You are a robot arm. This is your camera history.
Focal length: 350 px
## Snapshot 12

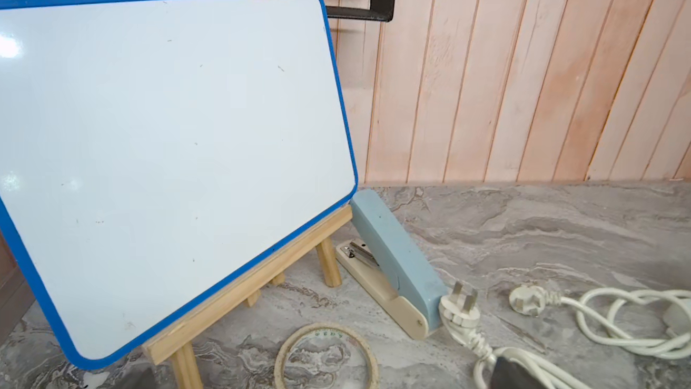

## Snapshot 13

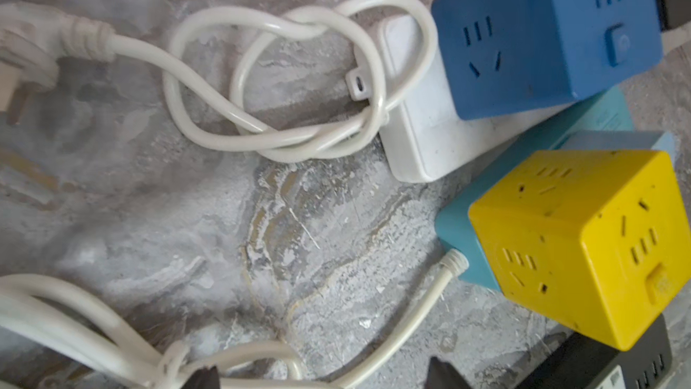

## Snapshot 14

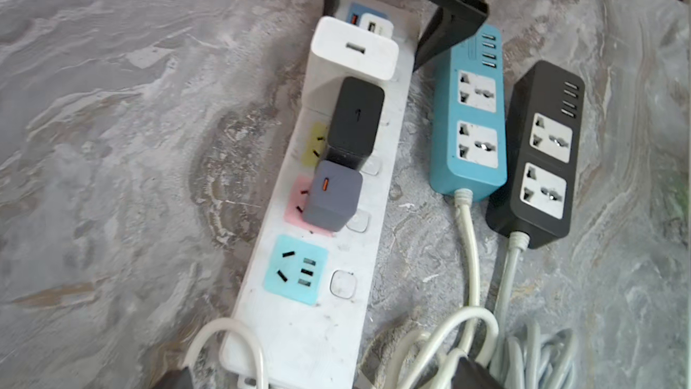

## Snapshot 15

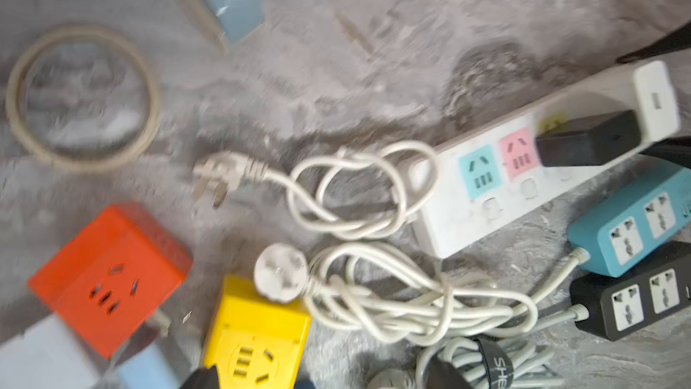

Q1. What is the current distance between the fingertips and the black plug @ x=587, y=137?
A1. 27.0 centimetres

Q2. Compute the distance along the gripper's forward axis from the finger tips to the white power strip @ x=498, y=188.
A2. 20.0 centimetres

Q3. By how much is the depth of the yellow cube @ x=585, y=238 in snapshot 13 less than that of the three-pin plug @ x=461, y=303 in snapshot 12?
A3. 19.2 centimetres

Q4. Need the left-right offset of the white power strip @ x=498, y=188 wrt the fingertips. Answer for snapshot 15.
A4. 14.8 centimetres right

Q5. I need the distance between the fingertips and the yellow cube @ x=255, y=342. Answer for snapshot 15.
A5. 13.8 centimetres

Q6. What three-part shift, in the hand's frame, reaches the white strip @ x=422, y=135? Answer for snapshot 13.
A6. 4.9 centimetres right, 2.6 centimetres up and 10.3 centimetres forward

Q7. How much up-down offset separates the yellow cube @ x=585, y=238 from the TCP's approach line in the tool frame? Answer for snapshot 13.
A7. 1.0 centimetres up

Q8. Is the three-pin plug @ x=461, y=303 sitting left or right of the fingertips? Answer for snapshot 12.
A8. right

